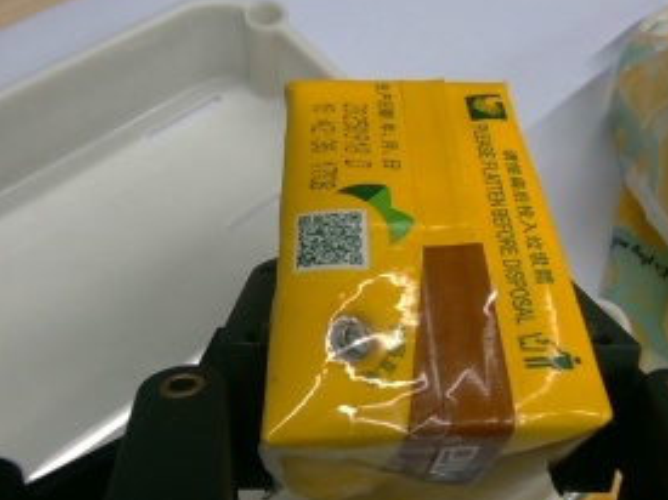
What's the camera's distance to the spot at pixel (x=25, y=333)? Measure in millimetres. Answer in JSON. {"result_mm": 181}
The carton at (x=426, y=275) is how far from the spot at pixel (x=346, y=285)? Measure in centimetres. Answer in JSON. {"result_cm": 1.1}
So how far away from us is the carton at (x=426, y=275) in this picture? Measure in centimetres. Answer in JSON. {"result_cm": 7.3}
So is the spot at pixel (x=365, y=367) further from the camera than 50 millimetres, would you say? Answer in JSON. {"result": true}
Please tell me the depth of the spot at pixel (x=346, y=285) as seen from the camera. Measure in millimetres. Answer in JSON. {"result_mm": 73}
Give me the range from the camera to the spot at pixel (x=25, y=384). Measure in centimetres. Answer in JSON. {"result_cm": 17.3}
